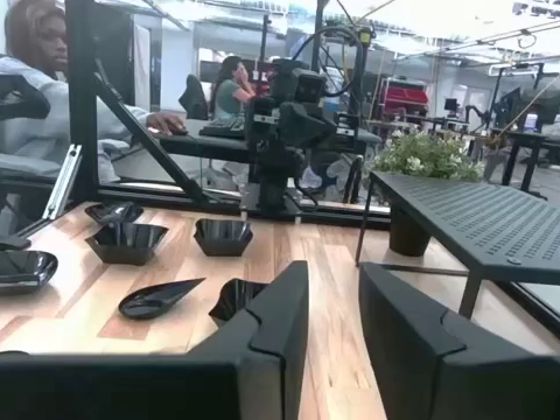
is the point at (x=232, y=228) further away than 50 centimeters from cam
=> Yes
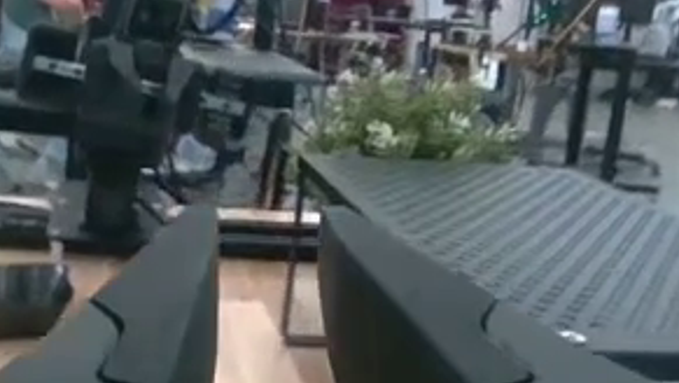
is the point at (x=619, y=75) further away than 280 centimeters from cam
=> Yes
